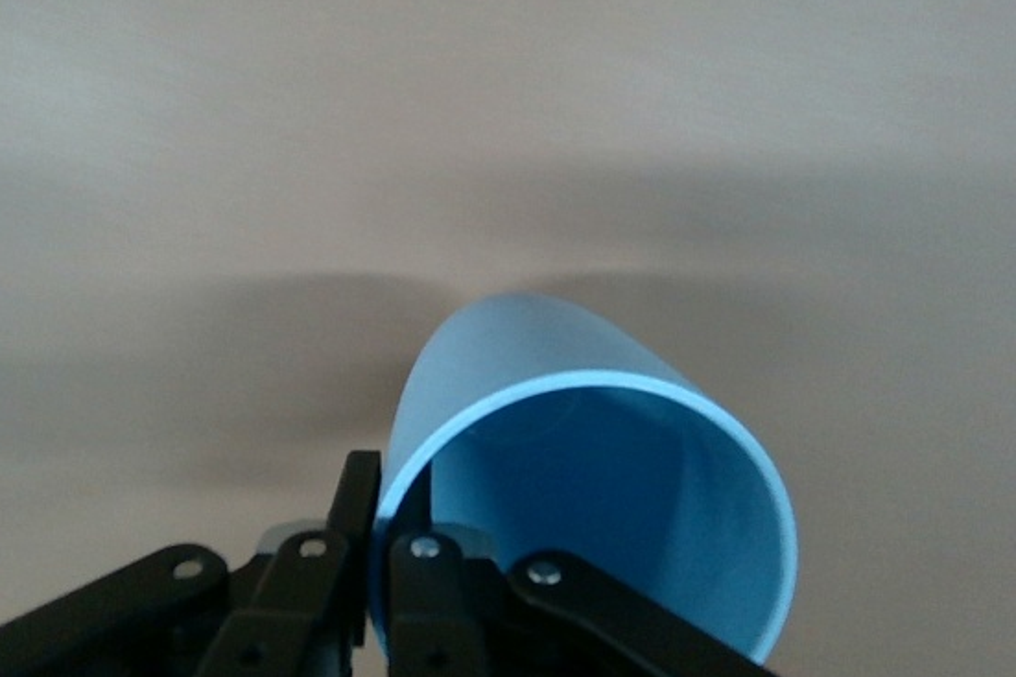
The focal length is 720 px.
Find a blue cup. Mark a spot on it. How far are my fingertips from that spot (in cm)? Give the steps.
Where the fingertips would meet: at (386, 521), depth ~ 16.4 cm
Blue cup: at (559, 438), depth ~ 24.9 cm
Ahead = object depth - fingertip depth = 24.9 - 16.4 = 8.5 cm
Right of the fingertips ~ 5.5 cm
Down from the fingertips ~ 0.3 cm
Straight-line distance = sqrt(ahead**2 + right**2 + down**2) = sqrt(8.5**2 + 5.5**2 + 0.3**2) = 10.1 cm
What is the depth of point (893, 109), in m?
0.269
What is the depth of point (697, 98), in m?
0.263
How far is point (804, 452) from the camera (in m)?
0.290
